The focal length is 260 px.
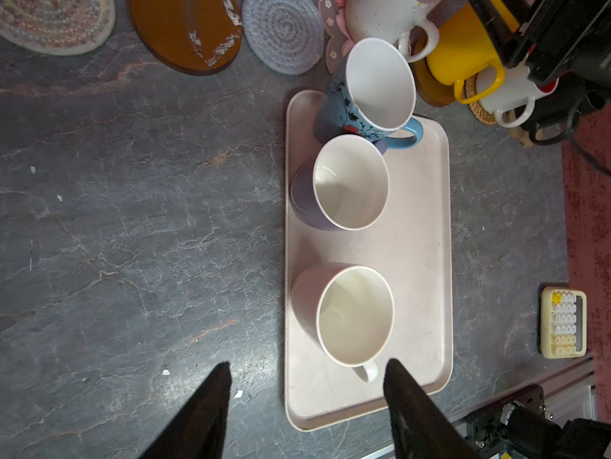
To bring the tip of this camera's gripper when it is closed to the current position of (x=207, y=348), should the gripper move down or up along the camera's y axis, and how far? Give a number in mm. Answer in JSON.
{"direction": "down", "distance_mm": 69}

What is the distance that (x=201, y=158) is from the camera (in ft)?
0.92

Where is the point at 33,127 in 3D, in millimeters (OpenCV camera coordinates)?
(-240, -84, 228)

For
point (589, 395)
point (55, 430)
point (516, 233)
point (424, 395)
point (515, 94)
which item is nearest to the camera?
point (424, 395)

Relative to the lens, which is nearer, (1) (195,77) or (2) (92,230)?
(2) (92,230)

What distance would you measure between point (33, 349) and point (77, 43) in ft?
0.84

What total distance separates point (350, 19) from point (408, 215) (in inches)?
10.29

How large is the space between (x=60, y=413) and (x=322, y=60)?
44.7 cm

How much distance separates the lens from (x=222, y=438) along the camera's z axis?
86 mm

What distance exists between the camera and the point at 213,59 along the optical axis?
0.28m

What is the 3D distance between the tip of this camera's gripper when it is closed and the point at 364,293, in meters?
0.19

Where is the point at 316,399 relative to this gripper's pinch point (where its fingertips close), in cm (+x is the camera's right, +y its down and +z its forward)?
(1.3, 14.6, 22.3)

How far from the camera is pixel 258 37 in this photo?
300 millimetres

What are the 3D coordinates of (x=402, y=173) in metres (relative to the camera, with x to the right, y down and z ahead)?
(0.144, -0.078, 0.382)

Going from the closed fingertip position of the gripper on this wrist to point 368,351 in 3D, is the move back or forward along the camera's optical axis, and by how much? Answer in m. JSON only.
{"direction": "forward", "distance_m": 0.143}

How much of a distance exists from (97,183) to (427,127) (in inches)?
16.94

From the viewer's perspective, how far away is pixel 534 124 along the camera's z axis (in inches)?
18.56

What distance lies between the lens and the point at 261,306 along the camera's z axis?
29.9cm

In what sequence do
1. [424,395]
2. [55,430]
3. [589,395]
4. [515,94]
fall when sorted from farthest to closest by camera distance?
[589,395]
[515,94]
[55,430]
[424,395]

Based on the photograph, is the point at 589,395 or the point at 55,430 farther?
the point at 589,395

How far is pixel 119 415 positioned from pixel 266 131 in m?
0.31

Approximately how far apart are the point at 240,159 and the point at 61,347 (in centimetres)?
23.3

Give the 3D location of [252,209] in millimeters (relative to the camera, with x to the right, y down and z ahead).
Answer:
(-62, -22, 299)

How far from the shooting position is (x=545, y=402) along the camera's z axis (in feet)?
1.65

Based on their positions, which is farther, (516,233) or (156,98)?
(516,233)

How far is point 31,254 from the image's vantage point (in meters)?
0.23

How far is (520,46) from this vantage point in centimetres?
20.2
